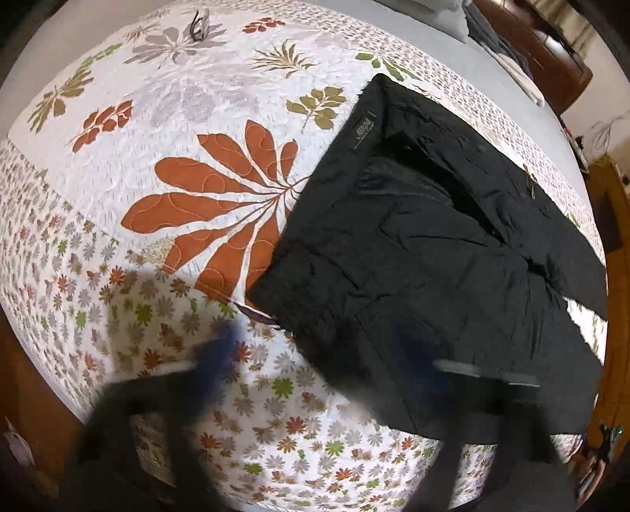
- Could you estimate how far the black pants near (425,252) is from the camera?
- 17.9 centimeters
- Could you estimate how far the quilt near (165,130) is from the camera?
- 16.4 centimeters
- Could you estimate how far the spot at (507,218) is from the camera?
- 21.9 centimeters
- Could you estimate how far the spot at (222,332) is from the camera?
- 14.0 centimeters
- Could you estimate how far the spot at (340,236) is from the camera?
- 16.9 centimeters
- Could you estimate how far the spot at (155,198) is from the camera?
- 14.8 centimeters
